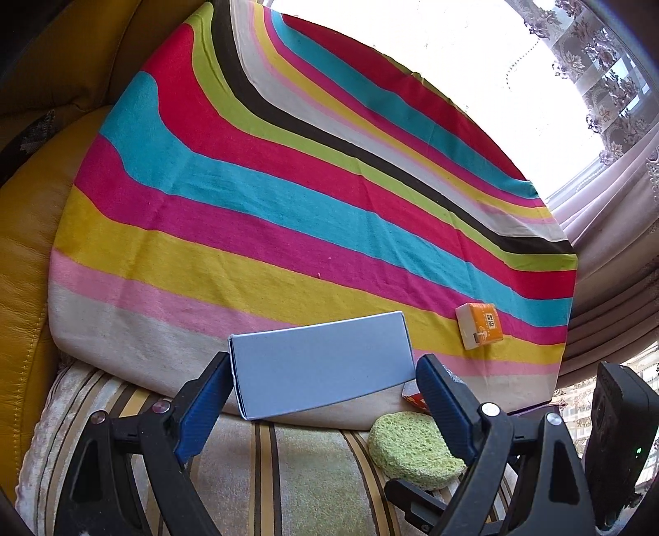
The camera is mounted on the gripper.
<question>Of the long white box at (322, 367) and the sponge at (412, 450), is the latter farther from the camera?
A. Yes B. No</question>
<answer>A.</answer>
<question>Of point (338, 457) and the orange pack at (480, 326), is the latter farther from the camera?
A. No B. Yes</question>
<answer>B.</answer>
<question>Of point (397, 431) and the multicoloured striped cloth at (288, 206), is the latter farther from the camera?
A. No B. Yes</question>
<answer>B.</answer>
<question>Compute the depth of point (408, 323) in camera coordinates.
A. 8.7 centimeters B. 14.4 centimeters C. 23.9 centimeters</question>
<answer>C.</answer>
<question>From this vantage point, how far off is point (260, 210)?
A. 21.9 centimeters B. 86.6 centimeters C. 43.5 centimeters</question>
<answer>A.</answer>
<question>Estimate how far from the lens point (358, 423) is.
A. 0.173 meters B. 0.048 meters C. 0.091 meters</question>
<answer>A.</answer>
